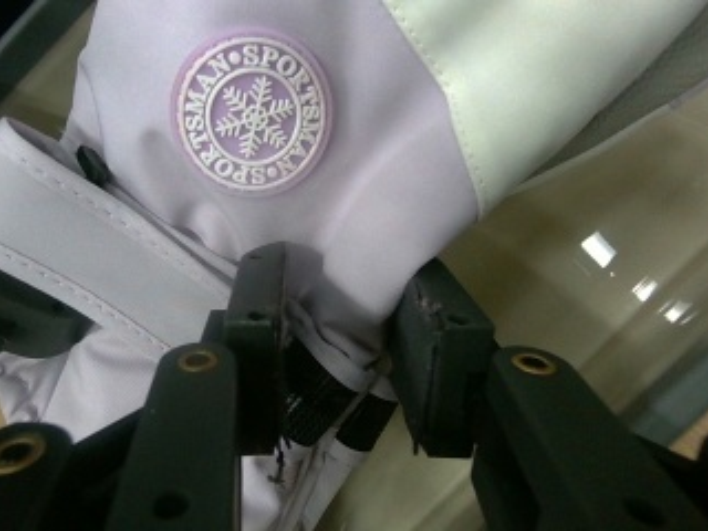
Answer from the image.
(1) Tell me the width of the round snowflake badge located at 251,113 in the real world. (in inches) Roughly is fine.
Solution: 1 inch
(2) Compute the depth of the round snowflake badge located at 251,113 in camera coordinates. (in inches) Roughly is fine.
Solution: 3 inches
